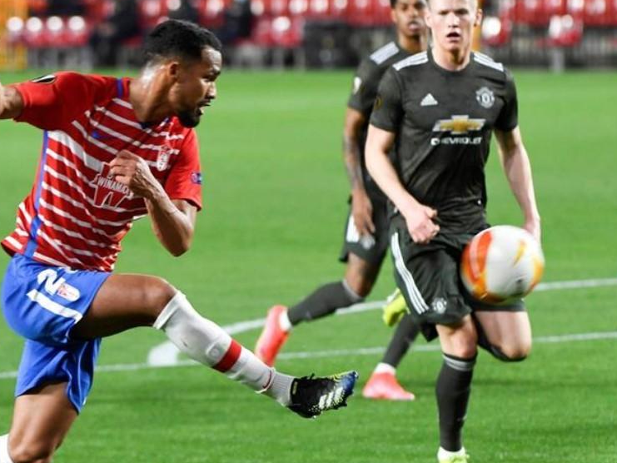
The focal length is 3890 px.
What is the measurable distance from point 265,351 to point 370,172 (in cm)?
529

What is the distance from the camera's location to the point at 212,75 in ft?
42.5

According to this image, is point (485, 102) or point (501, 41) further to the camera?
point (501, 41)

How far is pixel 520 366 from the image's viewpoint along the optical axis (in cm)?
2201

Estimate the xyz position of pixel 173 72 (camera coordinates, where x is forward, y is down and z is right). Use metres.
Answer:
(12.87, -0.53, -0.45)

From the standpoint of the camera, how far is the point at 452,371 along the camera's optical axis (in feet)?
53.7

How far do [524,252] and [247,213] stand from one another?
67.8 ft

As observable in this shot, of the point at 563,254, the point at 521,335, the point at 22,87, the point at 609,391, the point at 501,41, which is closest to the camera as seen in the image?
the point at 22,87

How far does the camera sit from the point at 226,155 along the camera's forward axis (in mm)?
46184

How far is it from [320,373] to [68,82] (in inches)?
345

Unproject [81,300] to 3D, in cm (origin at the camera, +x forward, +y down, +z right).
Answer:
(1295, 23, -76)

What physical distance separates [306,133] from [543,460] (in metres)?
33.7

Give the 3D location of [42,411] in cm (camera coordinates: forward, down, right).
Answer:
(1326, 62, -91)

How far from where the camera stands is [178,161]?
44.7 feet

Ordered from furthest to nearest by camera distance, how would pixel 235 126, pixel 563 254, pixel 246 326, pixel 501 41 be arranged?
pixel 501 41
pixel 235 126
pixel 563 254
pixel 246 326

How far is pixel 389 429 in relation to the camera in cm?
1869

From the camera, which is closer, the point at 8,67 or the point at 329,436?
the point at 329,436

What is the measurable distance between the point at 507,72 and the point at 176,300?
4.00 meters

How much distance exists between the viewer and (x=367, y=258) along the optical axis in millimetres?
20378

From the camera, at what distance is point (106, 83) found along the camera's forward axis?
43.0 feet

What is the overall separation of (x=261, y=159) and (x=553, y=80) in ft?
65.5

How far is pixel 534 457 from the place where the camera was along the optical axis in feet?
56.3

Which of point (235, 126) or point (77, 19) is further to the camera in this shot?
point (77, 19)
